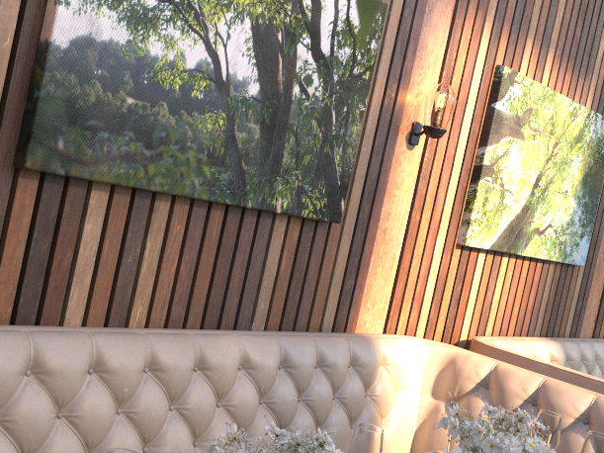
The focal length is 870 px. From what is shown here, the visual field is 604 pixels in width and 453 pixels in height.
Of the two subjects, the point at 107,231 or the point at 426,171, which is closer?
the point at 107,231

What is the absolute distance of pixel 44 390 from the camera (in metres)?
2.67

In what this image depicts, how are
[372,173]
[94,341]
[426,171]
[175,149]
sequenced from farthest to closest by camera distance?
1. [426,171]
2. [372,173]
3. [175,149]
4. [94,341]

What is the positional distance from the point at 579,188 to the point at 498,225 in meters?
1.03

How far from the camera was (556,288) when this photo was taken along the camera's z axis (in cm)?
593

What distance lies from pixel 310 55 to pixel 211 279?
0.99 metres

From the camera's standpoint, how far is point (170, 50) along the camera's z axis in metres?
2.99

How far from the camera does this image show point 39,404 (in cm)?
262

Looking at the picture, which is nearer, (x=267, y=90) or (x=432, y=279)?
(x=267, y=90)

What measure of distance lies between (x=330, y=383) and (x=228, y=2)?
1.66m

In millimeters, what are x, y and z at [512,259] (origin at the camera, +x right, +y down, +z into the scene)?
(1265, 197, 5381)

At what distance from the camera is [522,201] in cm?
521

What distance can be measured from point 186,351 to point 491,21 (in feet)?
8.51

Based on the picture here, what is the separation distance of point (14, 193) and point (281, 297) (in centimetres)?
142

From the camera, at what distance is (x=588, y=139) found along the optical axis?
5.74 meters

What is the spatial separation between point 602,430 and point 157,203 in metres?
2.12

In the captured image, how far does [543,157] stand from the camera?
5.30 metres

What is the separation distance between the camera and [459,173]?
4.72 metres

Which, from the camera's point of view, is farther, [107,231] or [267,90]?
[267,90]

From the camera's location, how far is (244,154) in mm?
3362

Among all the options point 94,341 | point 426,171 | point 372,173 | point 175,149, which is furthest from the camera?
point 426,171

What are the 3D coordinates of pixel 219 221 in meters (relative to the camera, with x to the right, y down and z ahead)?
(-0.32, -0.02, 3.42)

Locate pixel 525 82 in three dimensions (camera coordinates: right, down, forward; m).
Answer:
(1.25, -0.81, 4.96)
